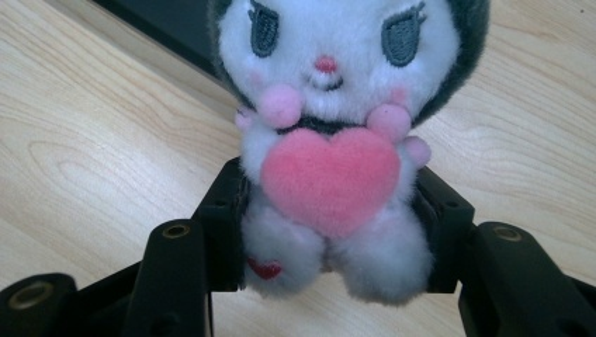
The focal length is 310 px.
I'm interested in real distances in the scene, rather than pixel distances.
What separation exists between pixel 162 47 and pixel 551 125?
9.53 inches

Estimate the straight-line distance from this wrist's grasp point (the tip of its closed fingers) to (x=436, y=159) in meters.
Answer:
0.10

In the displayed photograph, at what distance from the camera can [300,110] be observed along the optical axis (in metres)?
0.06

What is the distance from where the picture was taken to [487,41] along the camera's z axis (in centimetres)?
18.6

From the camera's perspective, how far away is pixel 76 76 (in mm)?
184

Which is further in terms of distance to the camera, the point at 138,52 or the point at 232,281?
the point at 138,52

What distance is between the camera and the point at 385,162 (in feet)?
0.21

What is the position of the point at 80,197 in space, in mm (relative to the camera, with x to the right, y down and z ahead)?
(-130, 18, 183)

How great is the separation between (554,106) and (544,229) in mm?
76

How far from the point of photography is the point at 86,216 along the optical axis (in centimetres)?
18.2

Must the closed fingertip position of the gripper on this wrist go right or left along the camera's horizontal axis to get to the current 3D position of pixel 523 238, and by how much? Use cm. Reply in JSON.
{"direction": "right", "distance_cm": 4.2}

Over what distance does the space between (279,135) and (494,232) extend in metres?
0.05

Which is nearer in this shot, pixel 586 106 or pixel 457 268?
pixel 457 268

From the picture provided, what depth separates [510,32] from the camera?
18.6 cm

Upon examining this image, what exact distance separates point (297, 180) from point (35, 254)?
202 mm

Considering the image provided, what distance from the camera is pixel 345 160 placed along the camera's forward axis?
2.50 inches

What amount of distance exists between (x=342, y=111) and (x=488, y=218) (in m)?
0.17

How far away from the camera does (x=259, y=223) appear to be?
0.237ft

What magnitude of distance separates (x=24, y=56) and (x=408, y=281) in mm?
242

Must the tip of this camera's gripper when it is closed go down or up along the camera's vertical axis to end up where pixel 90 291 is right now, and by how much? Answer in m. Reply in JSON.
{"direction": "down", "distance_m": 0.019}

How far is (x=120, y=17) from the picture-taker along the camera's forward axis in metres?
0.18

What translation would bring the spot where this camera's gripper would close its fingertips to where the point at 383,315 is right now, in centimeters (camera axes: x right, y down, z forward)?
(4.2, 8.1, 6.9)

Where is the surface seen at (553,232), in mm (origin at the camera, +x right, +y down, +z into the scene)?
(155, 39, 184)

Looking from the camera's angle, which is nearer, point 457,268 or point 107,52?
point 457,268

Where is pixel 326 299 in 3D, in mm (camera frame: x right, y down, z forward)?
(17, 78, 181)
